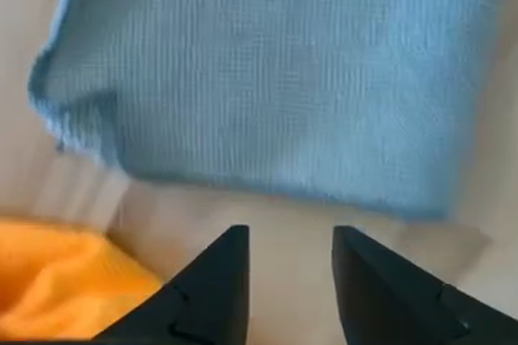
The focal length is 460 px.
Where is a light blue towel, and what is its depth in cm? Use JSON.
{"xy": [263, 60], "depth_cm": 15.7}
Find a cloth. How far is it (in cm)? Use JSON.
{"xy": [20, 280], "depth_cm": 16.4}
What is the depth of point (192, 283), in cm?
7.4
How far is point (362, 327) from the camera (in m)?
0.09
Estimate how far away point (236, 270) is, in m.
0.08
